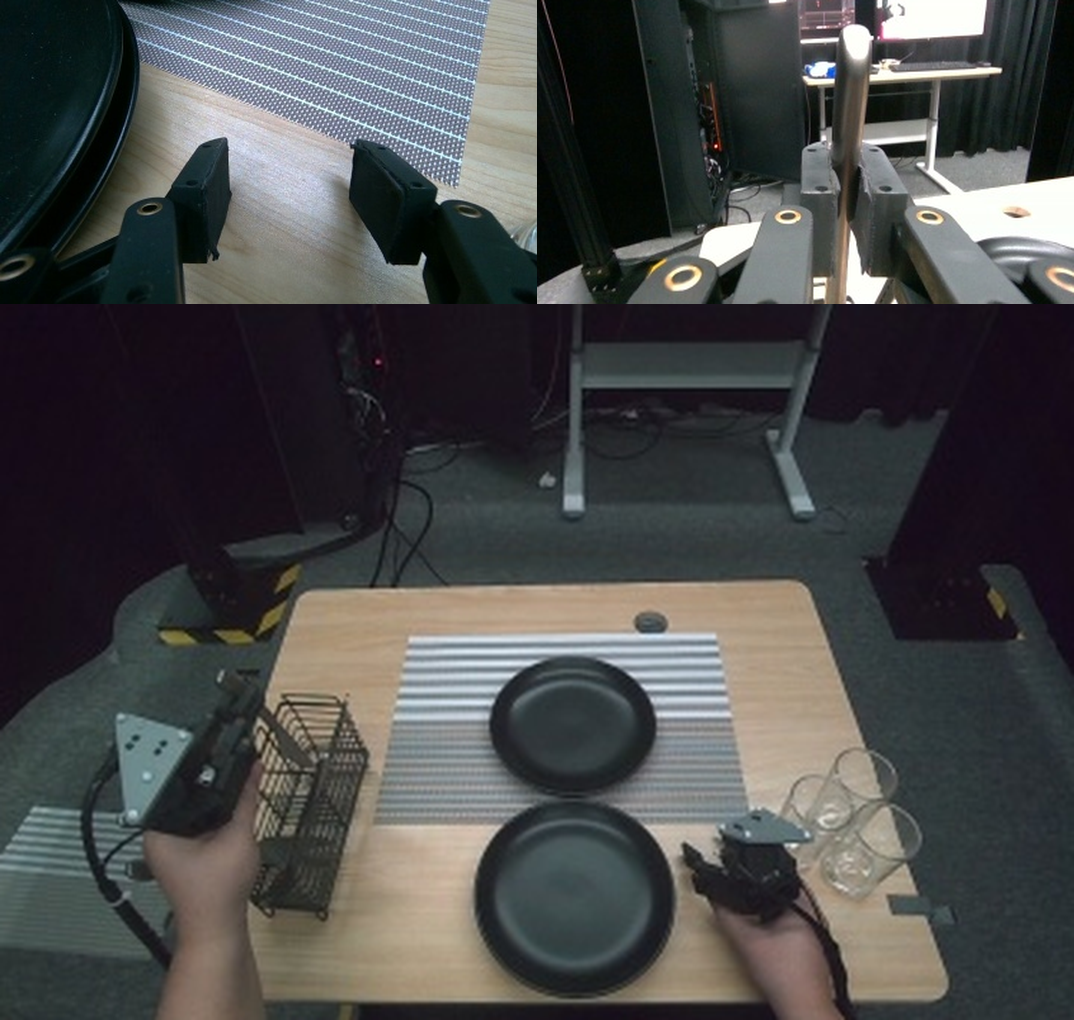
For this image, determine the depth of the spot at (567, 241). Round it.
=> about 1.2 metres
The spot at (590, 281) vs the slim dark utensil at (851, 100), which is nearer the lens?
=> the slim dark utensil at (851, 100)
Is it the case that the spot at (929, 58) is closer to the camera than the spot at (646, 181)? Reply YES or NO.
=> NO
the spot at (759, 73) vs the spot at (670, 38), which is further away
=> the spot at (759, 73)
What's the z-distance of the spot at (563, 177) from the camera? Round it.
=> about 1.0 metres
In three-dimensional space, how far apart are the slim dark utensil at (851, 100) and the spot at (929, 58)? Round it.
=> about 2.1 metres
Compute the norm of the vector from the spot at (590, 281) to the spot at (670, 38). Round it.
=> about 1.0 metres
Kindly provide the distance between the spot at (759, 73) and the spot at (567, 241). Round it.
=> about 1.1 metres
